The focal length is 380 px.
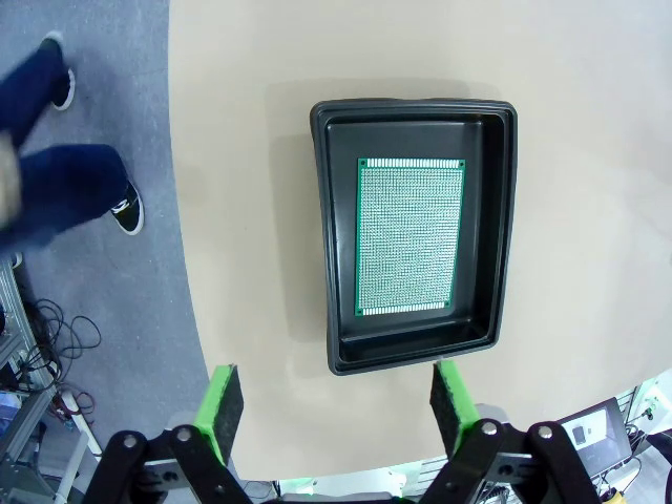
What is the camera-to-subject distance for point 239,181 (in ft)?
0.794

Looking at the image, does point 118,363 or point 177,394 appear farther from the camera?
point 177,394

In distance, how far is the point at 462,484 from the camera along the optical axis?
3.30 inches

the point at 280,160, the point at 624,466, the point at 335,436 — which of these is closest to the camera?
the point at 280,160

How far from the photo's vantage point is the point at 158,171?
3.334ft

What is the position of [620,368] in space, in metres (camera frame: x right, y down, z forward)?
(0.383, 0.150, 0.393)

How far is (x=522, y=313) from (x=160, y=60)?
107.6 cm

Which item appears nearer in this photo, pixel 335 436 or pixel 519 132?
pixel 519 132

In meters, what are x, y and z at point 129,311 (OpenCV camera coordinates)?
(-0.713, 0.188, 1.165)

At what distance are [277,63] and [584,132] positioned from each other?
257mm

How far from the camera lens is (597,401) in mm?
410

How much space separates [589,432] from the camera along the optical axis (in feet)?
1.939

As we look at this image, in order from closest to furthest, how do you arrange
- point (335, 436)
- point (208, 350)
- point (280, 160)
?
point (280, 160) → point (208, 350) → point (335, 436)

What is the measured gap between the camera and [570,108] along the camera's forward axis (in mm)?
257

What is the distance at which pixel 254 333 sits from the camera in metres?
0.284

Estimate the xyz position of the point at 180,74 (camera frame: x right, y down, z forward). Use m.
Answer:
(-0.101, -0.118, 0.210)

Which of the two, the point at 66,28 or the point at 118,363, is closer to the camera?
the point at 66,28

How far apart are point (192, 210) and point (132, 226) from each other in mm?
949

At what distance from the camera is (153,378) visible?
1.276 m

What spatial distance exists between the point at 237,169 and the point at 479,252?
19.0cm

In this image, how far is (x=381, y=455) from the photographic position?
0.360 m

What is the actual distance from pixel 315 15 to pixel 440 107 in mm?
100

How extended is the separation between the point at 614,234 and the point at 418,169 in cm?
23.5
